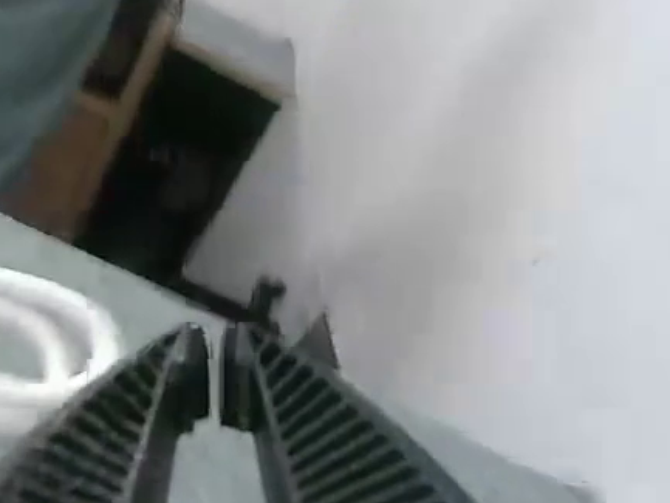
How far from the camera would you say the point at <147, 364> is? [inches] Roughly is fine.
Somewhere near 4 inches.

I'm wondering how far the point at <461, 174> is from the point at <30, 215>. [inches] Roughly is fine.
About 30 inches, straight-line.

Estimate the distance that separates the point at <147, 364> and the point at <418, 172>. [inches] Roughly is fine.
roughly 48 inches

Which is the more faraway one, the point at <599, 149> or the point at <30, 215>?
It's the point at <30, 215>.

